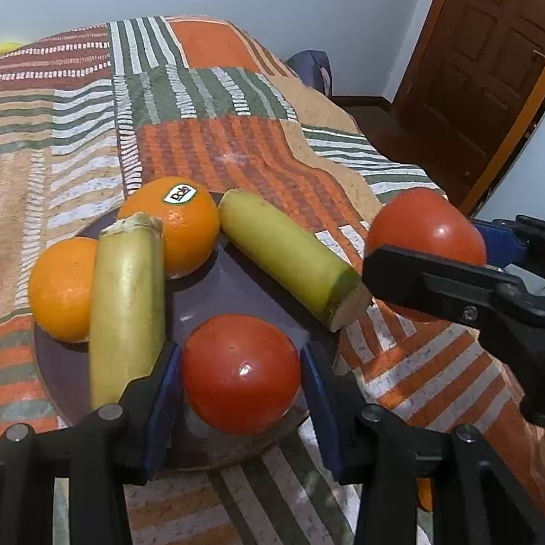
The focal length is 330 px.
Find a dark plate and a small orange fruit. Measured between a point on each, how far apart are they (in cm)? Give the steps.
Dark plate: pixel (229, 283), depth ≈ 21.5 cm
Small orange fruit: pixel (182, 204), depth ≈ 18.0 cm
Difference across the image ≈ 5.3 cm
Depth difference = 21.5 − 18.0 = 3.5 cm
Total distance = √(difference across the image² + depth difference²) = √(5.3² + 3.5²) = 6.4 cm
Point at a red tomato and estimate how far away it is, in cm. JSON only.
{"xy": [241, 369], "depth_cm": 10.0}
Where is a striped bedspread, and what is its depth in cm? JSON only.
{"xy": [44, 137], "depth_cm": 27.9}
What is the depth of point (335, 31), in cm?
126.2
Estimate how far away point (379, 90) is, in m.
1.78
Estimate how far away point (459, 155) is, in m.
1.51
